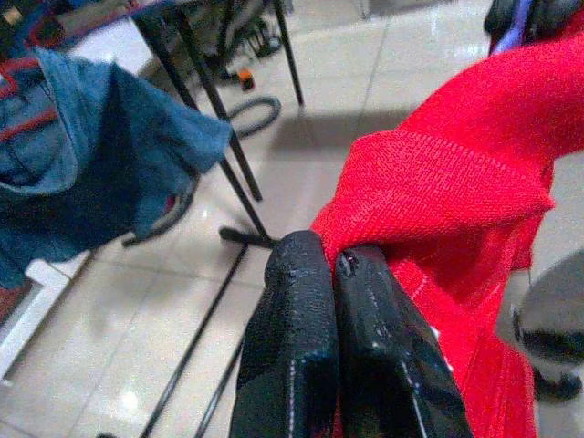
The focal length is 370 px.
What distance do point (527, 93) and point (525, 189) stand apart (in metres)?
0.031

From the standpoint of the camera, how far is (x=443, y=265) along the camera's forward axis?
121 millimetres

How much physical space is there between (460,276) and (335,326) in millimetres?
82

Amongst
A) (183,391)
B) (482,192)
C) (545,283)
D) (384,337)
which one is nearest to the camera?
(384,337)

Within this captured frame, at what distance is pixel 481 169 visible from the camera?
0.097 meters

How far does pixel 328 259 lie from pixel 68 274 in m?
1.369

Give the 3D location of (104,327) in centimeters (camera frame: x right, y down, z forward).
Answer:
(-58.5, 33.4, 115.1)

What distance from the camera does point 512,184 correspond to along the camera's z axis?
99 mm

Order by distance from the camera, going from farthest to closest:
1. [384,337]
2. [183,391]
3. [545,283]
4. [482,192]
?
[183,391], [545,283], [482,192], [384,337]

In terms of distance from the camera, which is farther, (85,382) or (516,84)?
(85,382)

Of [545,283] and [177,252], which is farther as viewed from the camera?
[177,252]

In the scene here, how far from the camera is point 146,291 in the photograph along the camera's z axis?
118.6 cm

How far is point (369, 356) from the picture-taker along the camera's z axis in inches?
2.27

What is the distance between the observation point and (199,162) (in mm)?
598

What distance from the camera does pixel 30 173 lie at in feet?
1.862

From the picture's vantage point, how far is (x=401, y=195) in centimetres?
9.0

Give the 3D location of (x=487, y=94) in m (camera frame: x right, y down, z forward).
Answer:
(0.059, -0.038, 0.112)

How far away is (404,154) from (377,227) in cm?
2.3

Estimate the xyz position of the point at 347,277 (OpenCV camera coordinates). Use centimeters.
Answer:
(1.0, 1.1, 7.1)

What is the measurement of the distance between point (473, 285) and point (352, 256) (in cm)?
7.7

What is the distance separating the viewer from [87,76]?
0.492 meters

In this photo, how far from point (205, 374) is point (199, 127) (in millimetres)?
660

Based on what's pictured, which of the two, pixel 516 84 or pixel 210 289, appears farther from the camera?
pixel 210 289
